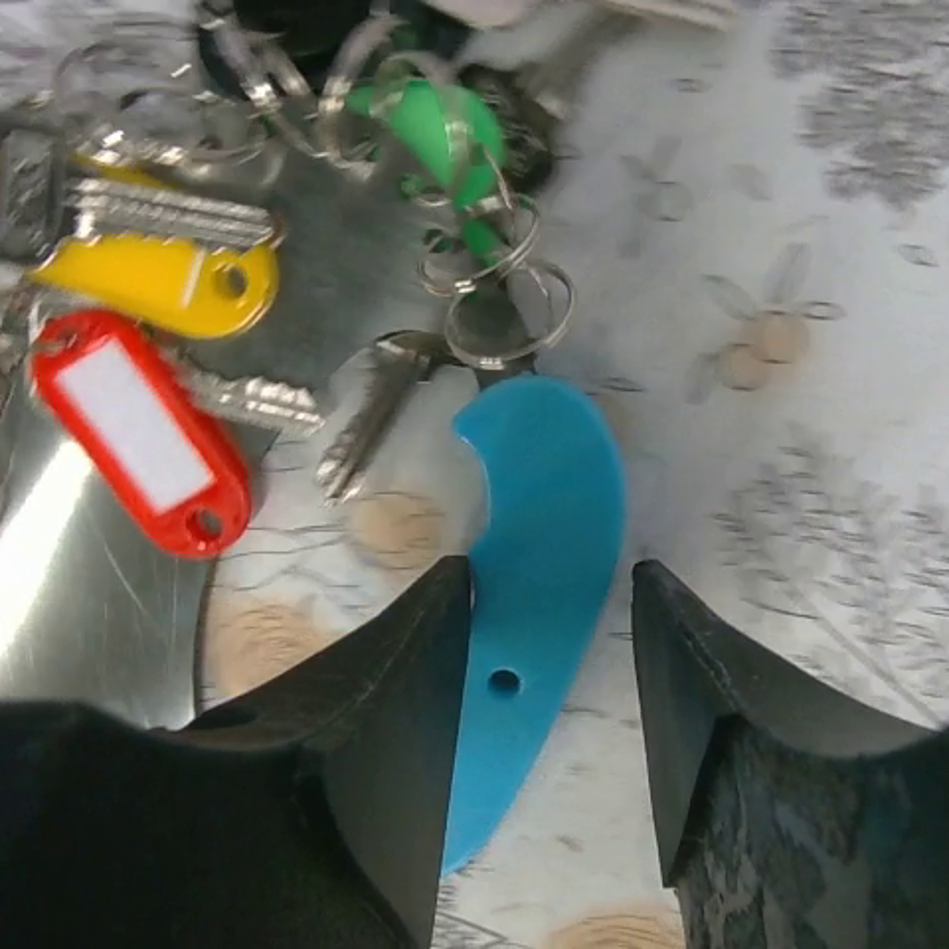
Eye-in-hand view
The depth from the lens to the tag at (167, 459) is 0.136 m.
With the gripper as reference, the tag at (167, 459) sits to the left.
